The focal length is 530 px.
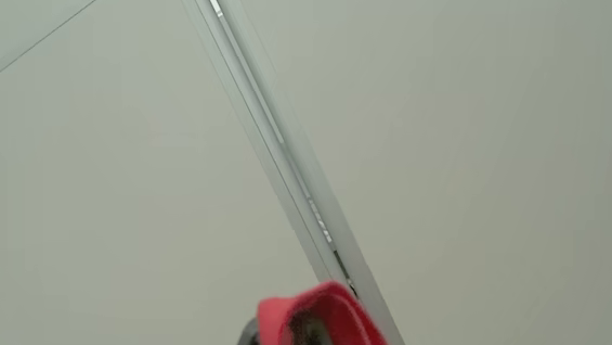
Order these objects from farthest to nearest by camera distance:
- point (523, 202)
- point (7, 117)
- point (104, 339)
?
point (7, 117) → point (104, 339) → point (523, 202)

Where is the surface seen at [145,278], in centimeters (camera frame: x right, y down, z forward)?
(-21.9, 14.1, 70.5)

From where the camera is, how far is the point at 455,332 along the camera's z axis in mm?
636

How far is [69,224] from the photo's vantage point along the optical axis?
0.772 m

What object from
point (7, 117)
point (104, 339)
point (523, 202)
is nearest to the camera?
point (523, 202)

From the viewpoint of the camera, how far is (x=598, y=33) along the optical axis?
620 mm

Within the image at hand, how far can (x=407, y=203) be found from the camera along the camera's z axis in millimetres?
649

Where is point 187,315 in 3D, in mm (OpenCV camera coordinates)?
(-157, 186, 679)

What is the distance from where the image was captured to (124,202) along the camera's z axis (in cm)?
75.5

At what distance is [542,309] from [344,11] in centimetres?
42.3

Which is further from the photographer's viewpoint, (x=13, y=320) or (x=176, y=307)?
(x=13, y=320)

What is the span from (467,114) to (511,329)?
0.261m

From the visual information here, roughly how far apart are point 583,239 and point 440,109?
0.218 metres

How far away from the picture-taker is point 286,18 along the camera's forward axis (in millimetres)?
688

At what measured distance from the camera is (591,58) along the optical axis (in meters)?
0.620

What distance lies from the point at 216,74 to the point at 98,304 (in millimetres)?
356

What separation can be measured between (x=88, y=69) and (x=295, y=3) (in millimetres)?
303

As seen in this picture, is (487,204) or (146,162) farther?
(146,162)

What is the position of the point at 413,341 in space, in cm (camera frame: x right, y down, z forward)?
(13.2, 20.6, 64.3)

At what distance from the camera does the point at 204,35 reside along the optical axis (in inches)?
27.71

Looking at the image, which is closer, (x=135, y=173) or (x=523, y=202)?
(x=523, y=202)

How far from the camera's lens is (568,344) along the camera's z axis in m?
0.641

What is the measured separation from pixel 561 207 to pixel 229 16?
0.447 metres
